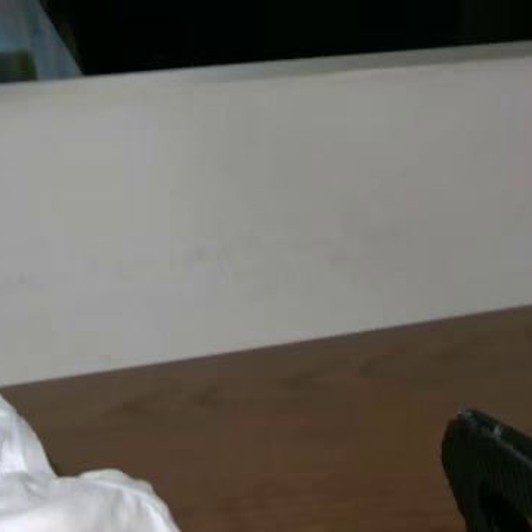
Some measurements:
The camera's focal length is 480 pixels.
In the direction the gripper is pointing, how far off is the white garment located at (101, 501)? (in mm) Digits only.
121
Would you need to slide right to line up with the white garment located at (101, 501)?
No.
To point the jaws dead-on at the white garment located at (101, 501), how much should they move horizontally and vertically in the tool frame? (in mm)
left by 71 and down by 177
